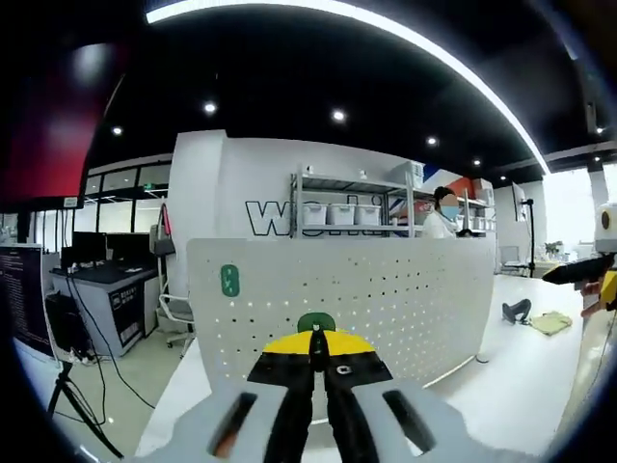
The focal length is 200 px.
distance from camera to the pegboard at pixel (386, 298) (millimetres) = 311
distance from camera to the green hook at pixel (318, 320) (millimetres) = 125
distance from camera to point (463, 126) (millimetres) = 2326
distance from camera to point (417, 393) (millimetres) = 45
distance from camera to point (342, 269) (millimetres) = 293
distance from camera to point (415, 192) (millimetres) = 2676
